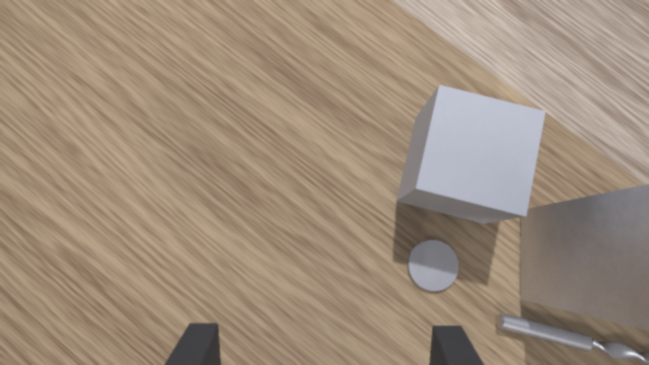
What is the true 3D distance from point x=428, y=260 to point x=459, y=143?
2.0in
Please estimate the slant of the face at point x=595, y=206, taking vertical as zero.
0°
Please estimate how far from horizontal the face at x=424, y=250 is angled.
0°
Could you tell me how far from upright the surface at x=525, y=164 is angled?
90°
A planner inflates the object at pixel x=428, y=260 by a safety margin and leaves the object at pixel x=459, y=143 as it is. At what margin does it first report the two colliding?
0.4in
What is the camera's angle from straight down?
9°
